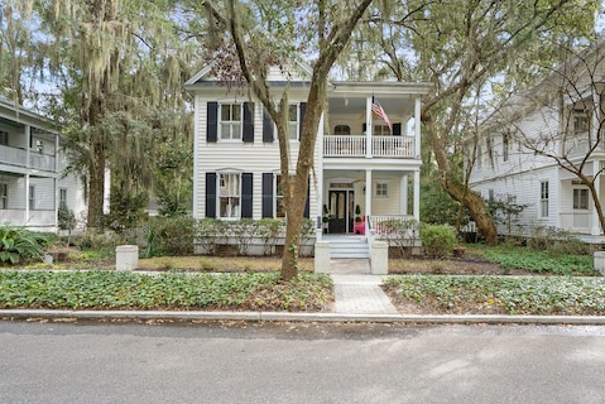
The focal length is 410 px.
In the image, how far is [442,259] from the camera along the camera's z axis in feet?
42.9

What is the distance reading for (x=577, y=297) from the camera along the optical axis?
274 inches

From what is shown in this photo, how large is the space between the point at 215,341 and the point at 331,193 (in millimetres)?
12589

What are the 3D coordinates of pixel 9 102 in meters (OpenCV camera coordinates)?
(-12.32, -4.21, 17.88)

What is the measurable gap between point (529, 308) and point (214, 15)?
7.48m

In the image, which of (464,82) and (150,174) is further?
(150,174)

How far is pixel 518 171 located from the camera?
64.8 feet

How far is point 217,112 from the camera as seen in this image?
1507 centimetres

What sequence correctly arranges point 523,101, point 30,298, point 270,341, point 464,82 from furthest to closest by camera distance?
point 523,101 > point 464,82 > point 30,298 > point 270,341

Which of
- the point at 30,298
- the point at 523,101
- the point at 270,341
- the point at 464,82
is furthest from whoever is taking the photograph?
the point at 523,101

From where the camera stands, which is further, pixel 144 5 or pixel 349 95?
pixel 144 5

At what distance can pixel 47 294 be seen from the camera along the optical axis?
23.8ft

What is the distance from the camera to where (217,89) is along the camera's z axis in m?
14.8

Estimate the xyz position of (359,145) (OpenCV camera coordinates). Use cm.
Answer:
(215, -211, 1509)

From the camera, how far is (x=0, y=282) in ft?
26.4

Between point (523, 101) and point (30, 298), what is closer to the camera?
point (30, 298)

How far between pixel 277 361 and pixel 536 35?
12528 millimetres

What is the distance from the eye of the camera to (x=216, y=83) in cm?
1462

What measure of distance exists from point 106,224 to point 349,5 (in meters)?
14.6

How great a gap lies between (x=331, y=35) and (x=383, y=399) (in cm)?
624

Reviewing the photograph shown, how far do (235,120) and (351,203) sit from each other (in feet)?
20.1

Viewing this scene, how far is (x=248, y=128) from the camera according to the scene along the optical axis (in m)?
15.0

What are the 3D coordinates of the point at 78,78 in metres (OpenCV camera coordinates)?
(-9.95, -5.53, 18.70)
